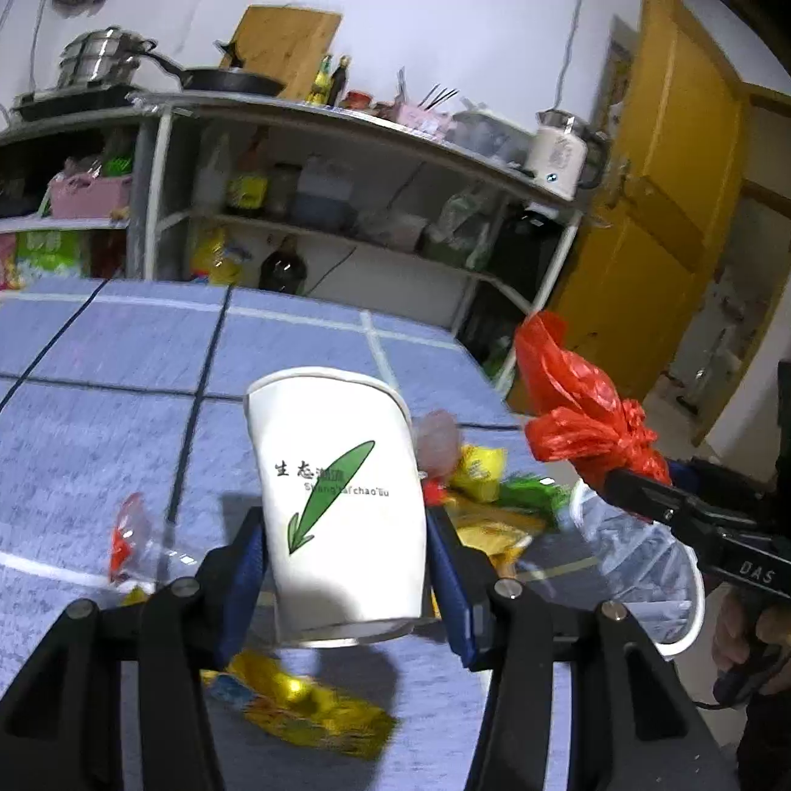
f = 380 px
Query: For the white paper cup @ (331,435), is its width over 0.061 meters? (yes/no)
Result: No
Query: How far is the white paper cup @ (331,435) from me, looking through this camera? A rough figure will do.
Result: 11 centimeters from the camera.
